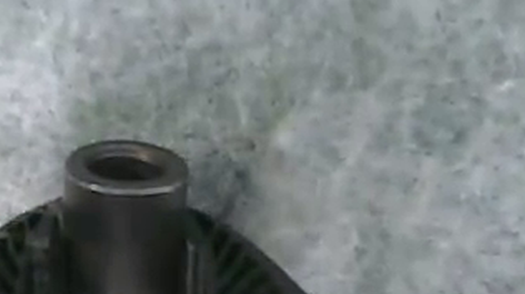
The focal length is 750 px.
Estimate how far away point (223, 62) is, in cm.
12.2
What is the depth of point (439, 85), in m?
0.12
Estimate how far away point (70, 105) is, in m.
0.12
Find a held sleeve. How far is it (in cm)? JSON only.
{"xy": [120, 256], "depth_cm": 10.9}
